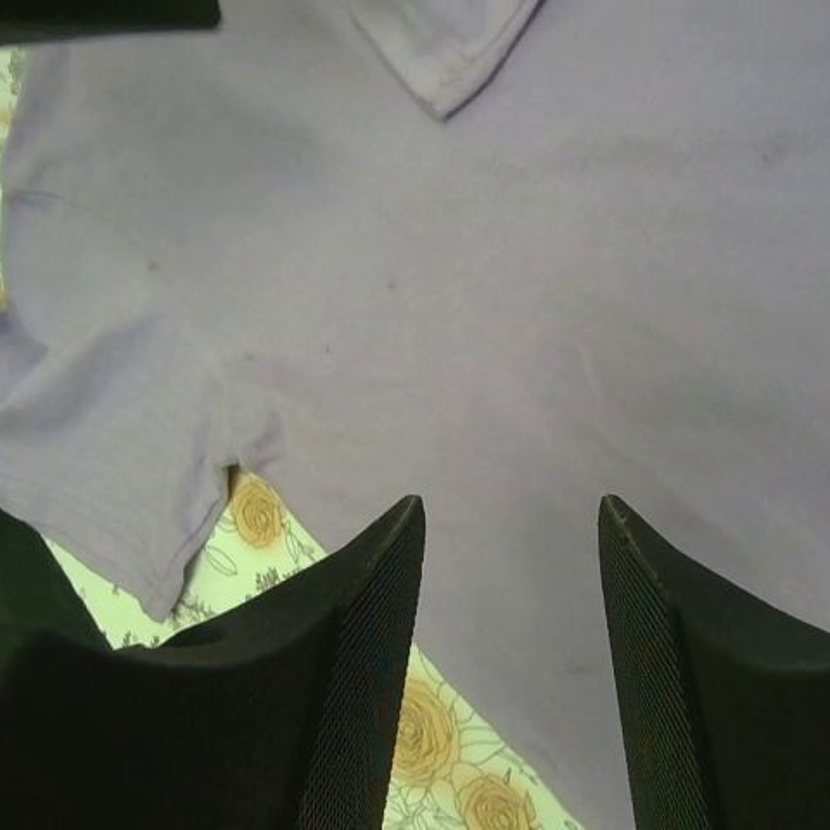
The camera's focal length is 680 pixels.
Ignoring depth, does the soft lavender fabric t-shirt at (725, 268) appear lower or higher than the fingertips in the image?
higher

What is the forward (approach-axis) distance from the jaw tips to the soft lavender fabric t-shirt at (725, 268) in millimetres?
~78 mm

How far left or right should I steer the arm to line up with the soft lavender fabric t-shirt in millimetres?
right: 61 mm

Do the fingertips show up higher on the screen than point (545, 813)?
yes

